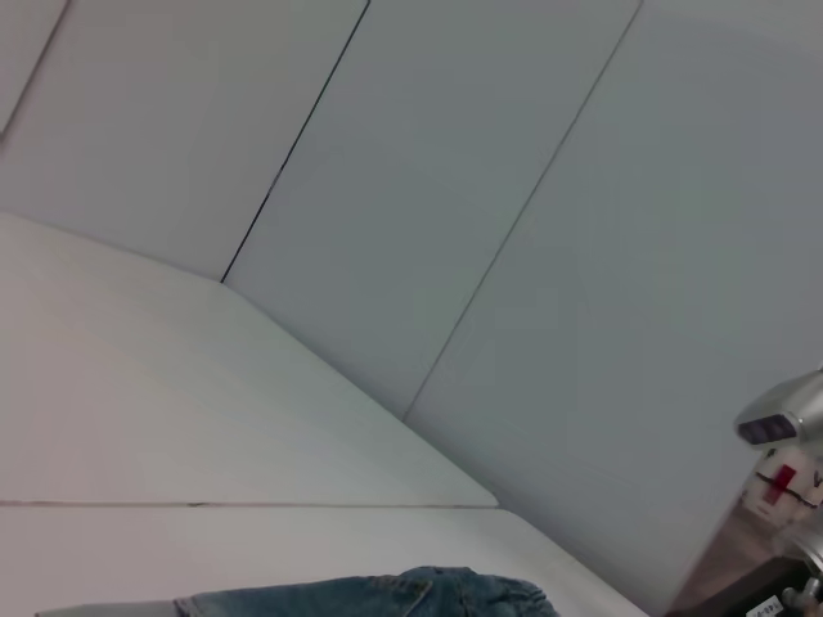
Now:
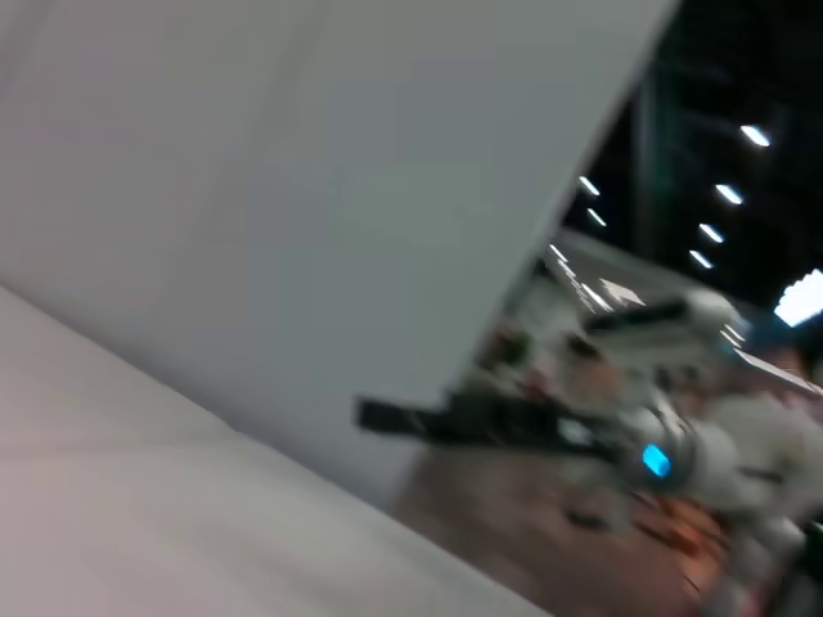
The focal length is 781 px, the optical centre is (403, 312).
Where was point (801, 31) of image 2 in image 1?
out of view
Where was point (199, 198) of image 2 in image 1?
[497, 299]
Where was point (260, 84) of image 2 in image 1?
[565, 195]
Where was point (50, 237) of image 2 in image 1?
[361, 326]
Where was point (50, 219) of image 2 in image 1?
[363, 310]
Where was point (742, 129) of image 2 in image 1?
out of view
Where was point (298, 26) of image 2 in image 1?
[608, 141]
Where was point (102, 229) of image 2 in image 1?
[406, 322]
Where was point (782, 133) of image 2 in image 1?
out of view
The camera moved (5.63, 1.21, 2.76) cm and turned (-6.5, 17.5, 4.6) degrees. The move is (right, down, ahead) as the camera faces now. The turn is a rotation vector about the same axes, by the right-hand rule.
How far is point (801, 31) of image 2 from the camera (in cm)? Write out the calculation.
Match in image 1: out of view, so can't triangulate
Estimated depth ≈ 380.5 cm
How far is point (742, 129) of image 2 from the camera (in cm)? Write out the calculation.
Match in image 1: out of view, so can't triangulate
Estimated depth ≈ 460.7 cm
